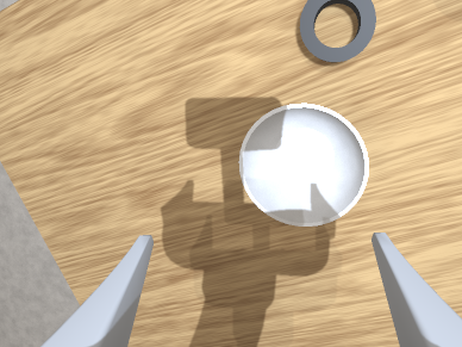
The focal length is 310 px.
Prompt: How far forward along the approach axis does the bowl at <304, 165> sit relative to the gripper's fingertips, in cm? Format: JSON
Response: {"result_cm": 11.9}

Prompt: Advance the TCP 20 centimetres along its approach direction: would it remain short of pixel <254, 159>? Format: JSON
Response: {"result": false}

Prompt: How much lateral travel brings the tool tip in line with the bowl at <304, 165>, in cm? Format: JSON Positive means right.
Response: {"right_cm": 3.5}

